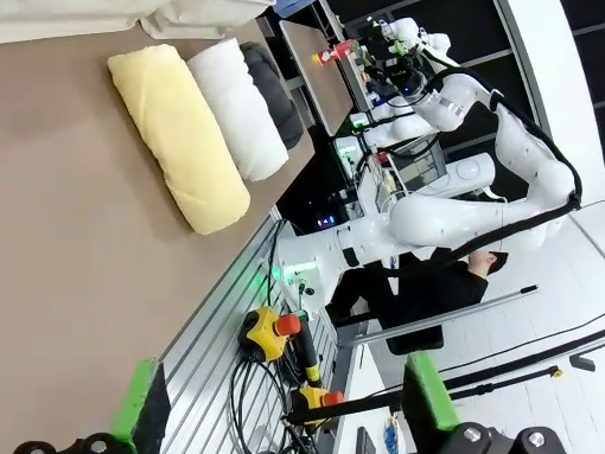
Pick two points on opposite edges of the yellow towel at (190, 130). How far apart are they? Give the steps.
True size ≈ 7.6 cm
Endpoints: (152, 151), (214, 118)
Size in pixels = sqrt((214 - 152)^2 + (151 - 118)^2) = 70 px
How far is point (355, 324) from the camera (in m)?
2.543
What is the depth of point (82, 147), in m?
0.360
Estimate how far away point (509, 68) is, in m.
3.447
